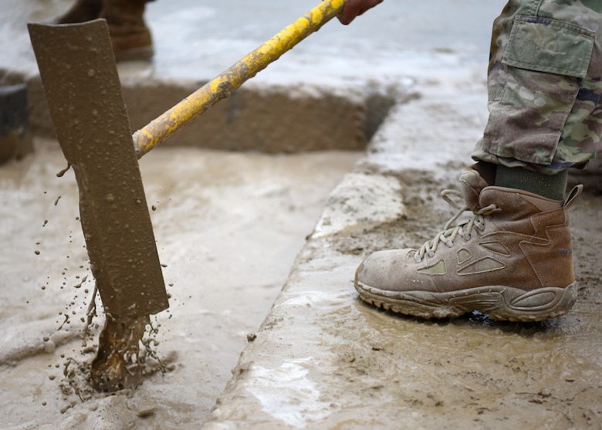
The metal hoe blade located at (100, 163) and the camouflage cargo pocket located at (537, 88): distance in feet? A rough figure will do.

Approximately 2 feet.

The green sock located at (532, 181) and the point at (98, 236): distance in feet? A rough figure will do.

Approximately 2 feet.

The point at (432, 202) and the point at (308, 363): distance in feet? A rough figure will do.

Approximately 2 feet.

How far does the camera sit from the camouflage cargo pocket in feet? A rough figure will do.

Its depth is about 4 feet.

Can you tell how far the tan suede boot located at (483, 259) is from the camera in feet? A rough figure will do.

Close to 4 feet.

